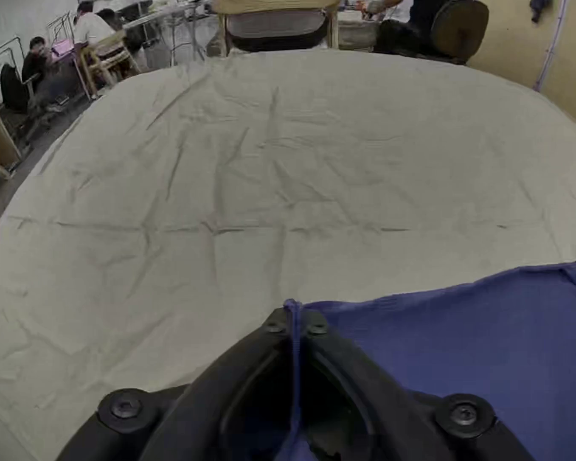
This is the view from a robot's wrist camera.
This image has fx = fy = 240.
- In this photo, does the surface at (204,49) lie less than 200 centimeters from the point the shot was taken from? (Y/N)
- Y
